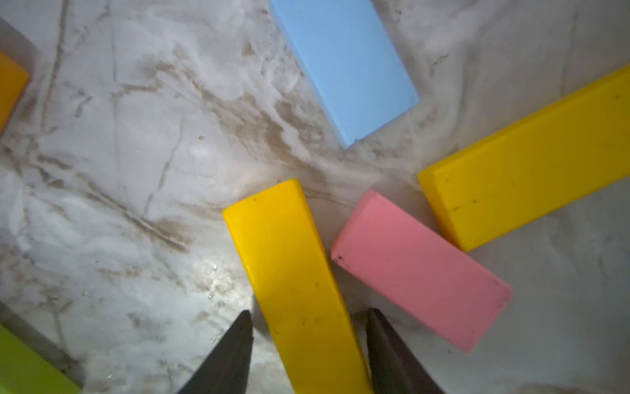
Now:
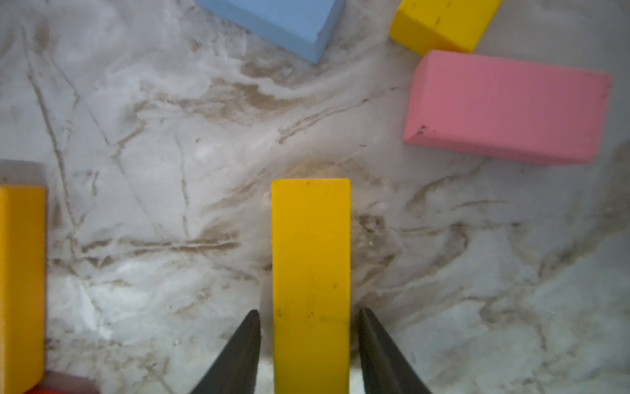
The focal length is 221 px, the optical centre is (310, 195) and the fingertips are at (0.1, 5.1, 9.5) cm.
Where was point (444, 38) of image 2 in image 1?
[453, 224]
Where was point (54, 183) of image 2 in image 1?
[41, 77]
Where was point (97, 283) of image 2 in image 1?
[38, 196]
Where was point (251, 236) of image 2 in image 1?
[202, 253]
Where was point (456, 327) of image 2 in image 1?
out of view
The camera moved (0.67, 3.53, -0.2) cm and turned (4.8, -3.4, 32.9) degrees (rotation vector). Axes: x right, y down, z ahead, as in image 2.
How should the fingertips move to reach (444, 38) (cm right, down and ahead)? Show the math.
Same point in image 1: (453, 224)
Lens distortion: small, but non-square pixels can throw off triangulation
Depth ≈ 7.8 cm
Right of the camera ≈ 4.7 cm
Down from the camera ≈ -5.2 cm
From the fingertips = (right, down, depth) − fingertips = (4.7, -5.2, 7.8) − (0.1, 5.1, 9.5) = (4.6, -10.3, -1.7) cm
Between the fingers? no
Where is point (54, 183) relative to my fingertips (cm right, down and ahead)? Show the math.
Same point in image 1: (41, 77)
Lens distortion: small, but non-square pixels can throw off triangulation
Depth ≈ 10.6 cm
Right of the camera = (x − centre x) × depth ÷ focal length = (54 − 310) × 10.6 ÷ 221 = -12.3 cm
Down from the camera = (y − centre y) × depth ÷ focal length = (183 − 195) × 10.6 ÷ 221 = -0.6 cm
From the fingertips = (right, down, depth) − fingertips = (-12.3, -0.6, 10.6) − (0.1, 5.1, 9.5) = (-12.4, -5.7, 1.1) cm
Between the fingers? no
